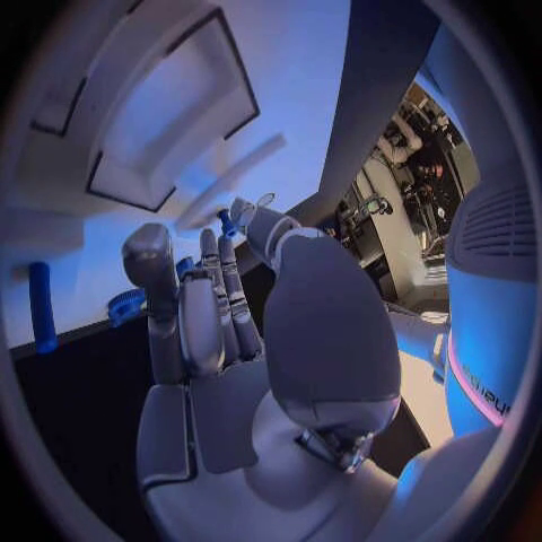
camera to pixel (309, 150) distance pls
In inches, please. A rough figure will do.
5 in.
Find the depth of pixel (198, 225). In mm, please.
133 mm.
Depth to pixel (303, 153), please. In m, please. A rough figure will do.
0.13 m.
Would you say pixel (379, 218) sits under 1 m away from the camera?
No.
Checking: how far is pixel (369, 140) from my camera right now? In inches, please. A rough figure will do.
6 in.
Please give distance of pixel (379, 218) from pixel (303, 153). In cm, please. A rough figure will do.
267 cm.
